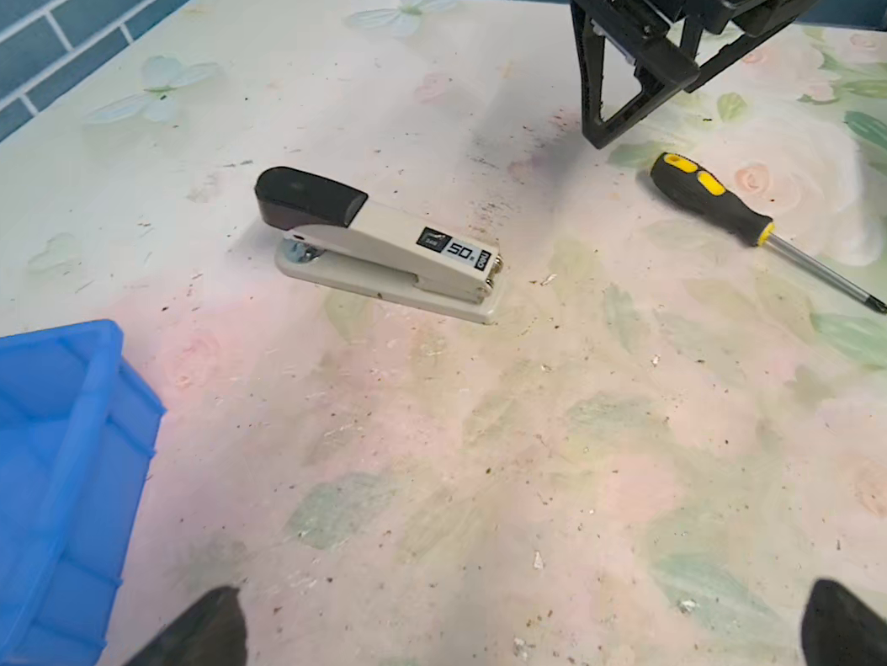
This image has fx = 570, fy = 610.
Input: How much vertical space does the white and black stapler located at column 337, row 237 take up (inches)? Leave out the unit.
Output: 2.4
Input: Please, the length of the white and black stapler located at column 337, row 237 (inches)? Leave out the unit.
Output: 5.7
